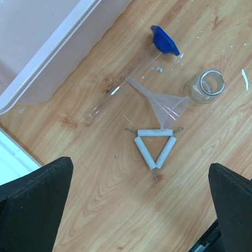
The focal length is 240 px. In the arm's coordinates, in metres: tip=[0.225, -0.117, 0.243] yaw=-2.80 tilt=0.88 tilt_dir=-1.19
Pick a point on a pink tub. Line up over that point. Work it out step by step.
Pink tub: pixel (2, 49)
Where the gripper would land: (147, 147)
Gap right in the picture ≈ -0.238 m
Gap up in the picture ≈ 0.154 m
Picture right, in the arm's axes = (cos(yaw), sin(yaw)) = (cos(-2.80), sin(-2.80)) = (-0.942, -0.335)
Picture up, in the arm's axes = (-sin(yaw), cos(yaw)) = (0.335, -0.942)
Move = gap right · picture right + gap up · picture up = -0.238 · (-0.942, -0.335) + 0.154 · (0.335, -0.942) = (0.276, -0.065) m
Target = tip + move = (0.225, -0.117) + (0.276, -0.065) = (0.501, -0.182) m
Length of the move = √(0.276² + (-0.065)²) = 0.284 m
Already lined up (within 0.02 m)? 0.284 ≥ 0.02, so no
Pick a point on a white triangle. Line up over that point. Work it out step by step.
White triangle: pixel (155, 144)
Where the gripper would land: (147, 147)
Gap right in the picture ≈ 0.011 m
Gap up in the picture ≈ 0.005 m
Picture right, in the arm's axes = (cos(yaw), sin(yaw)) = (cos(-2.80), sin(-2.80)) = (-0.942, -0.335)
Picture up, in the arm's axes = (-sin(yaw), cos(yaw)) = (0.335, -0.942)
Move = gap right · picture right + gap up · picture up = 0.011 · (-0.942, -0.335) + 0.005 · (0.335, -0.942) = (-0.009, -0.008) m
Target = tip + move = (0.225, -0.117) + (-0.009, -0.008) = (0.216, -0.125) m
Length of the move = √((-0.009)² + (-0.008)²) = 0.012 m
Already lined up (within 0.02 m)? 0.012 < 0.02, so yes
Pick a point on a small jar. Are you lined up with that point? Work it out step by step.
Small jar: pixel (207, 86)
Where the gripper would land: (147, 147)
Gap right in the picture ≈ 0.075 m
Gap up in the picture ≈ 0.084 m
Picture right, in the arm's axes = (cos(yaw), sin(yaw)) = (cos(-2.80), sin(-2.80)) = (-0.942, -0.335)
Picture up, in the arm's axes = (-sin(yaw), cos(yaw)) = (0.335, -0.942)
Move = gap right · picture right + gap up · picture up = 0.075 · (-0.942, -0.335) + 0.084 · (0.335, -0.942) = (-0.043, -0.104) m
Target = tip + move = (0.225, -0.117) + (-0.043, -0.104) = (0.182, -0.221) m
Length of the move = √((-0.043)² + (-0.104)²) = 0.113 m
Lined up (within 0.02 m)? 0.113 ≥ 0.02, so no
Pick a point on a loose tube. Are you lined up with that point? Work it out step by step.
Loose tube: pixel (120, 88)
Where the gripper would land: (147, 147)
Gap right in the picture ≈ -0.046 m
Gap up in the picture ≈ 0.093 m
Picture right, in the arm's axes = (cos(yaw), sin(yaw)) = (cos(-2.80), sin(-2.80)) = (-0.942, -0.335)
Picture up, in the arm's axes = (-sin(yaw), cos(yaw)) = (0.335, -0.942)
Move = gap right · picture right + gap up · picture up = -0.046 · (-0.942, -0.335) + 0.093 · (0.335, -0.942) = (0.074, -0.072) m
Target = tip + move = (0.225, -0.117) + (0.074, -0.072) = (0.299, -0.189) m
Length of the move = √(0.074² + (-0.072)²) = 0.103 m
Lined up (within 0.02 m)? 0.103 ≥ 0.02, so no
